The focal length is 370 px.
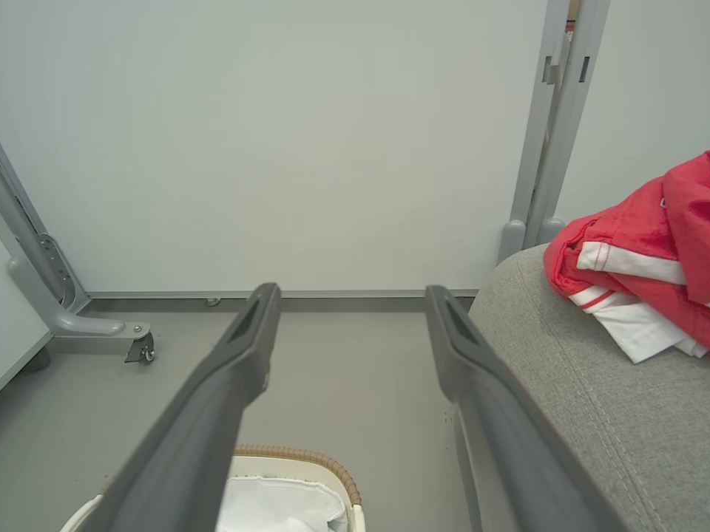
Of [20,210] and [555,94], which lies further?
[20,210]

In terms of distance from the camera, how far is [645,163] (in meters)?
0.620

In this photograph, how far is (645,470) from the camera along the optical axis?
20.4 centimetres

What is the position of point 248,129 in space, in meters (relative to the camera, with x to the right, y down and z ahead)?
(-0.187, -0.239, 0.640)

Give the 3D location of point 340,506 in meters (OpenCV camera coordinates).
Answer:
(-0.017, 0.287, 0.405)

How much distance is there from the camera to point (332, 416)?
63.7cm

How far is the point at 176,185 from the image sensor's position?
0.702 meters

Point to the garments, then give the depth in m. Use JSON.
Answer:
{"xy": [687, 250], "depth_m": 0.234}

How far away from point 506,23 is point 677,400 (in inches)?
21.21

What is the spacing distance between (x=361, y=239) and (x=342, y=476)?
455 millimetres

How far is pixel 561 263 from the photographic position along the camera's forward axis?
0.968 feet

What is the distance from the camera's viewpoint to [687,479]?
189mm

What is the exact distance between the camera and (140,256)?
0.794 m

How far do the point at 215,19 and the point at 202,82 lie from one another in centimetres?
9.4

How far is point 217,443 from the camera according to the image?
67 millimetres

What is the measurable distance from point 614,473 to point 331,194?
58.4 centimetres

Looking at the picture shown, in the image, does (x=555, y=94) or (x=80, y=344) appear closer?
(x=555, y=94)

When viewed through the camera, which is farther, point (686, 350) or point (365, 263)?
point (365, 263)
